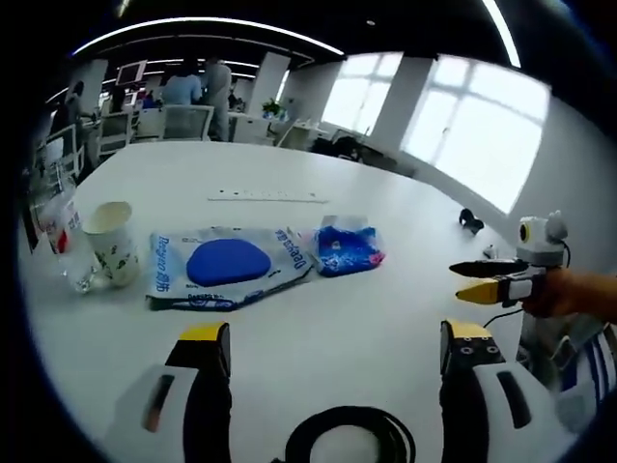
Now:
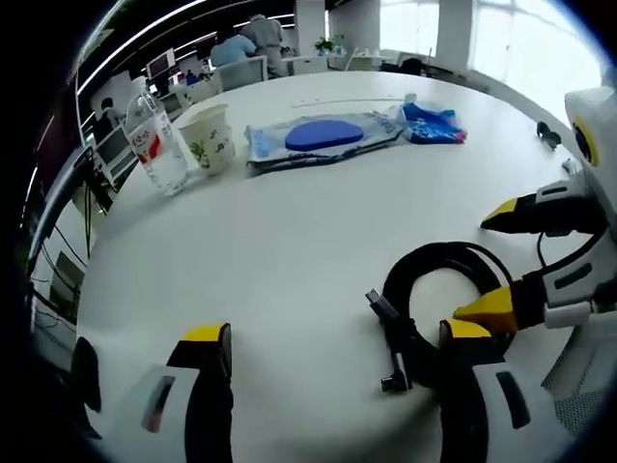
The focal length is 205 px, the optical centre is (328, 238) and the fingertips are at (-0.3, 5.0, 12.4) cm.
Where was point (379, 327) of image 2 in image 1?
out of view
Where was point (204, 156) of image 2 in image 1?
[107, 267]
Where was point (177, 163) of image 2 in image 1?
[85, 261]
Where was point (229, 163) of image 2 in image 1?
[133, 278]
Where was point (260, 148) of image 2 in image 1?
[161, 272]
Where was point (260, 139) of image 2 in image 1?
[163, 256]
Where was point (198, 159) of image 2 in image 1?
[103, 267]
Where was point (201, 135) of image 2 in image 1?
[103, 248]
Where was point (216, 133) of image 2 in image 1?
[117, 249]
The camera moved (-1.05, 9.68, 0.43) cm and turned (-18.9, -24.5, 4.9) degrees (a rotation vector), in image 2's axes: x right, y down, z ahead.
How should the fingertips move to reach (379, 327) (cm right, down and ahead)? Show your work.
Same point in image 1: out of view, so can't triangulate
Estimated depth ≈ 12.2 cm
Right of the camera ≈ 3.3 cm
Down from the camera ≈ 5.8 cm
From the fingertips = (right, down, depth) − fingertips = (3.3, 5.8, 12.2) − (-0.3, 5.0, 12.4) = (3.6, 0.8, -0.2) cm
Would the fingertips close on that exact spot? maybe
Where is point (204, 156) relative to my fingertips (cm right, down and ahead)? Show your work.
Same point in image 1: (107, 267)
Lens distortion: too large to triangulate
Estimated depth ≈ 20.6 cm
Right of the camera ≈ -15.6 cm
Down from the camera ≈ -10.3 cm
From the fingertips = (right, down, depth) − fingertips = (-15.6, -10.3, 20.6) − (-0.3, 5.0, 12.4) = (-15.3, -15.3, 8.2) cm
Would the fingertips close on that exact spot? no
